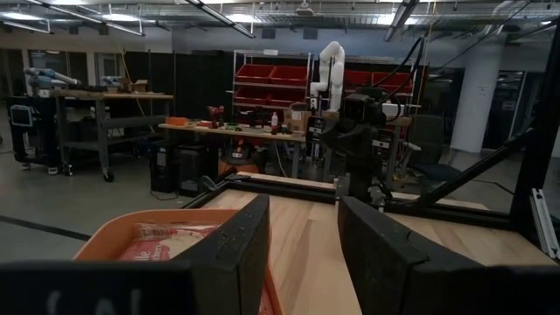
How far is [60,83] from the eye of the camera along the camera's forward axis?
11.582 feet

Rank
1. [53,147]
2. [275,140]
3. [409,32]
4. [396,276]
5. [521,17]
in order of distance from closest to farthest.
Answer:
[396,276], [275,140], [53,147], [521,17], [409,32]

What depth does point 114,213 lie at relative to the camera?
2.63m

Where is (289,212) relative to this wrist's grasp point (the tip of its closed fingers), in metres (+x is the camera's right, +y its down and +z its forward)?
(0.007, 0.105, 0.568)

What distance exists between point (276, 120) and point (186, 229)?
3139 mm

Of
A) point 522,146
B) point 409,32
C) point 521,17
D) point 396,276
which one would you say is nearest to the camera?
point 396,276

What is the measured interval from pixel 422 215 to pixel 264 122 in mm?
3024

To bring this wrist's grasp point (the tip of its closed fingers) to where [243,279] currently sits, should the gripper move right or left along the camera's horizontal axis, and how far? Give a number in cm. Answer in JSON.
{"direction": "left", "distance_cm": 1.9}

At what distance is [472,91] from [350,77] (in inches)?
90.67

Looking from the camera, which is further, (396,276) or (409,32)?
(409,32)

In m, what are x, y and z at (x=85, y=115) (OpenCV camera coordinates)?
(-2.517, -0.577, 3.592)

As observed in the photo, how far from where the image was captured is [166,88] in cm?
483.8

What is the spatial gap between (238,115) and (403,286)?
377.0 cm

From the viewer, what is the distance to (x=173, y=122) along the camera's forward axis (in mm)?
3403

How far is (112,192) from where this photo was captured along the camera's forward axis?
10.178ft

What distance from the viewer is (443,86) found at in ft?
15.49

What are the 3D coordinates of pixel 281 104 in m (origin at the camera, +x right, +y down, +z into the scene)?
(-0.009, -0.808, 4.124)

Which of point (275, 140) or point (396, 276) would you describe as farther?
point (275, 140)

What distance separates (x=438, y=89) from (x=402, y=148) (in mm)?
2151

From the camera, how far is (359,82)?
3.91m

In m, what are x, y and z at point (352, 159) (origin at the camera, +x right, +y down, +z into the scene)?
(0.180, -0.001, 0.727)

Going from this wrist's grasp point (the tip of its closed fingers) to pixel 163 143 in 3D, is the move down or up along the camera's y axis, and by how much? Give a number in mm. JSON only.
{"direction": "up", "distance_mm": 204}

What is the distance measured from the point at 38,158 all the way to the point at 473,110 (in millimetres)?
6355

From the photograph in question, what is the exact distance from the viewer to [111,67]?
5.04 metres

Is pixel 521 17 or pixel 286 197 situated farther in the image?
pixel 521 17

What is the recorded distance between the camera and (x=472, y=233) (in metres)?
0.63

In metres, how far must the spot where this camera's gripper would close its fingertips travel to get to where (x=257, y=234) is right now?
0.04
